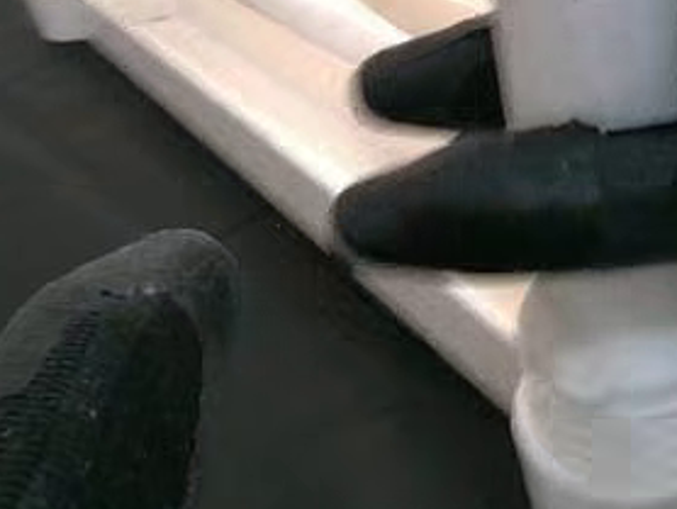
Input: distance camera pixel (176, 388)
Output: 0.085 meters
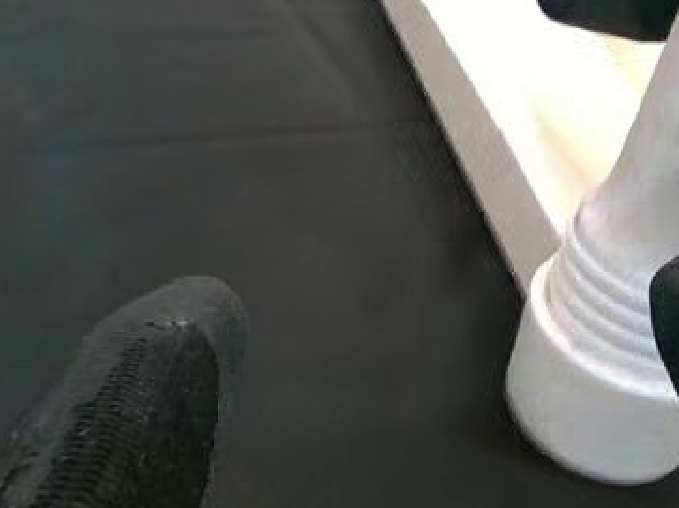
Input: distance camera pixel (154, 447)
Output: 0.072 meters
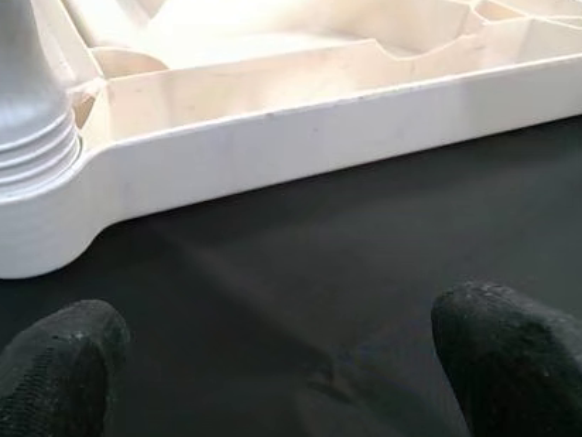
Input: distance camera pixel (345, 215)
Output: 0.255 meters
